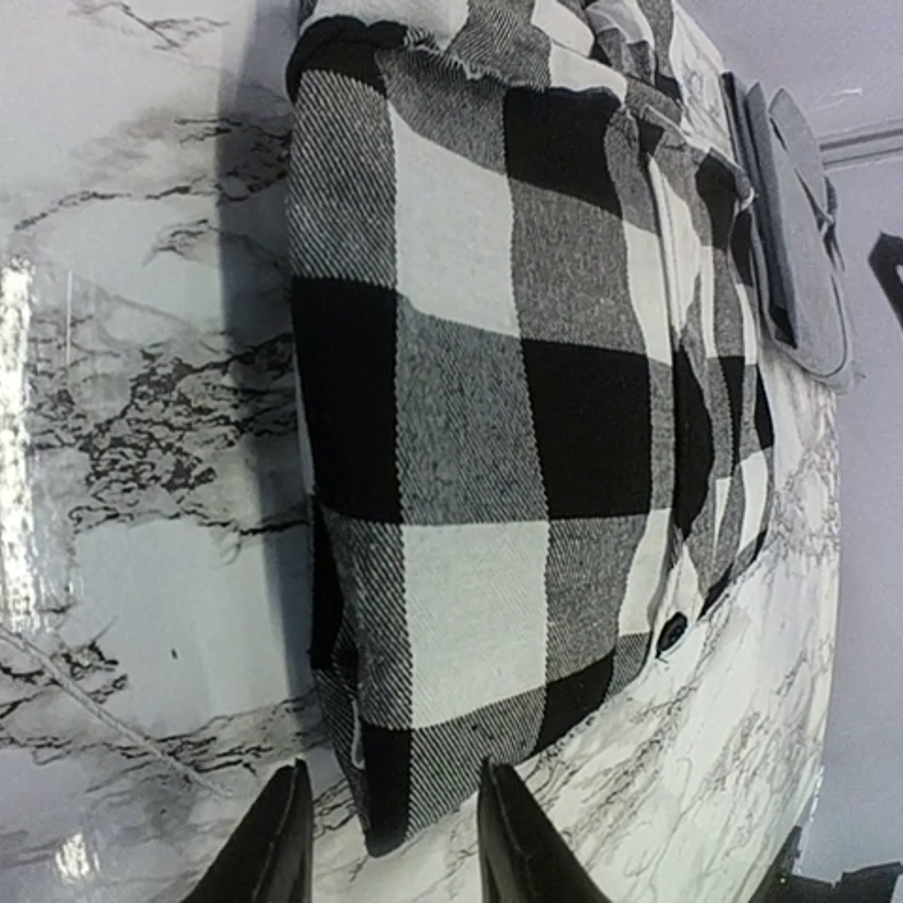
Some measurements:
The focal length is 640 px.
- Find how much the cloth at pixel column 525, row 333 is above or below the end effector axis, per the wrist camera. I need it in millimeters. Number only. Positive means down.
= -58
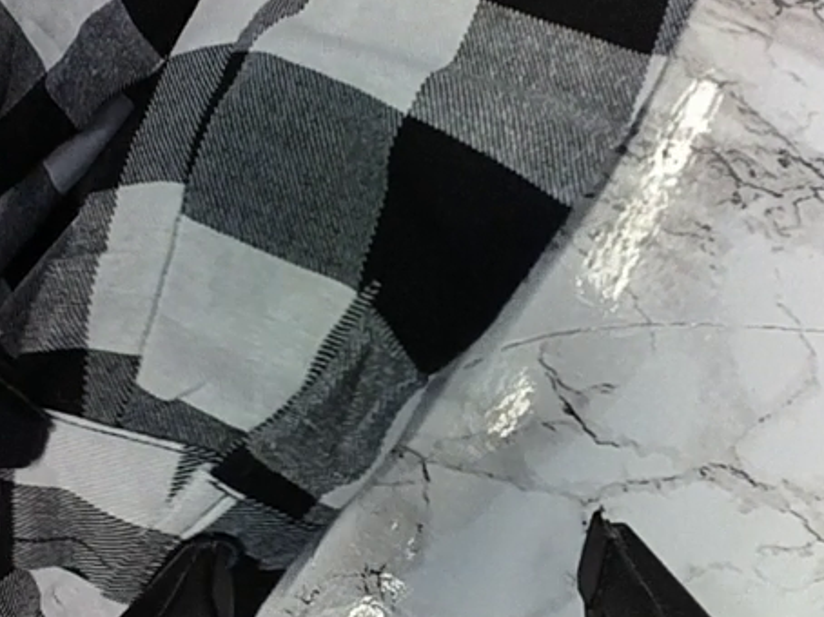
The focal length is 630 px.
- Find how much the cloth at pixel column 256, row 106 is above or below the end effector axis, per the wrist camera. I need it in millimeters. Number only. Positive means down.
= -61
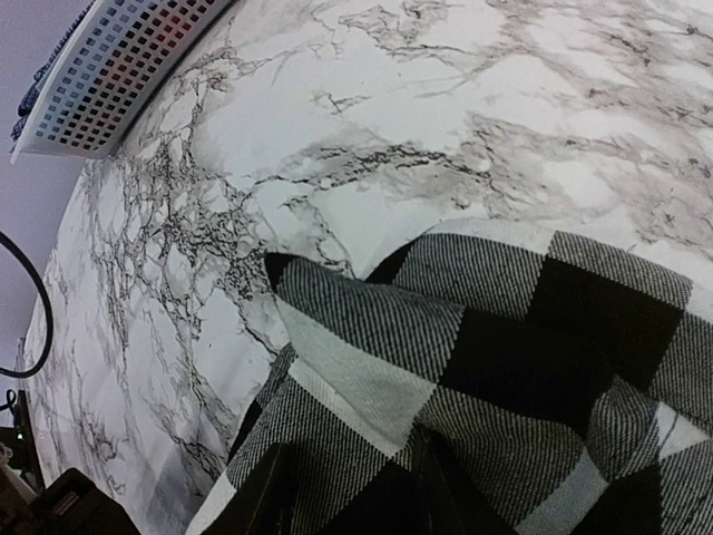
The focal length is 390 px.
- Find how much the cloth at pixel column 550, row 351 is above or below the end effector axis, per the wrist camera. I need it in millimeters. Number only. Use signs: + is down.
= -36
